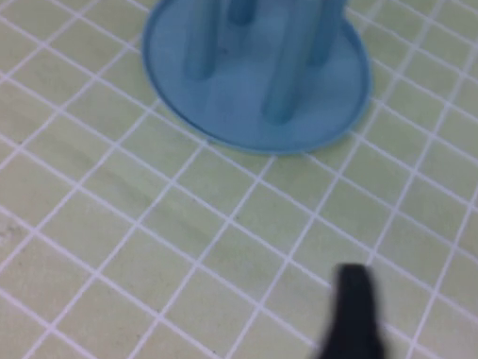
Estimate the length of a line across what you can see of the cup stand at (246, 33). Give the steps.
Actual size ~ 18.4 cm
Edge pixels: (143, 33), (356, 33)
Size in pixels = 356 - 143 = 213 px
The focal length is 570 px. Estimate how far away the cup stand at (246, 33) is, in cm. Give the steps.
Depth = focal length * actual size / size in pixels = 570 * 18.4 / 213 = 49.2 cm
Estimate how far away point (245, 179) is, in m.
0.416
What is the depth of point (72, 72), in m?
0.433
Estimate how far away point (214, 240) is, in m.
0.387
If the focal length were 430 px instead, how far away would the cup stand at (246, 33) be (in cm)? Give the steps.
Depth = focal length * actual size / size in pixels = 430 * 18.4 / 213 = 37.1 cm
